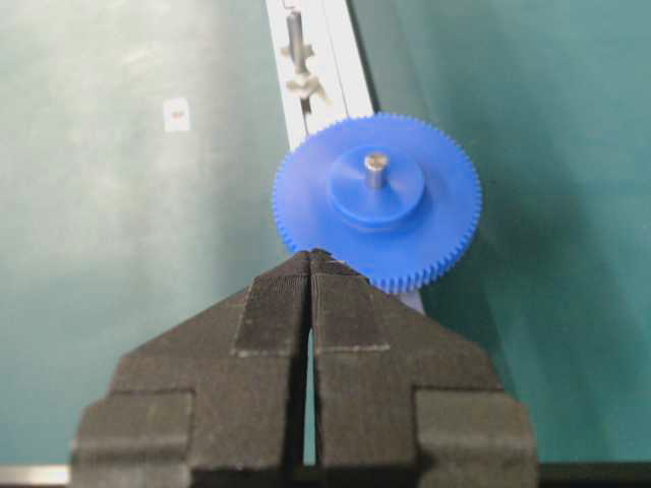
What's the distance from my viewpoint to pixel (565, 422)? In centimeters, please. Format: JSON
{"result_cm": 35.5}
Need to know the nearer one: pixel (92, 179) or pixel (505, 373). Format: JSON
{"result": "pixel (505, 373)"}
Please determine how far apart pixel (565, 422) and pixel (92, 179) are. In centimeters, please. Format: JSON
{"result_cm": 34.1}
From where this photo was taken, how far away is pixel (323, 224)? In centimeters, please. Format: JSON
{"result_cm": 36.5}
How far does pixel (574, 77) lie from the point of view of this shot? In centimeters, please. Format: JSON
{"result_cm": 48.0}
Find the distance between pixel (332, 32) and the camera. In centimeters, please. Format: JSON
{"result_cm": 48.6}
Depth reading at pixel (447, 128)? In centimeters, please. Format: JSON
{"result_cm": 46.4}
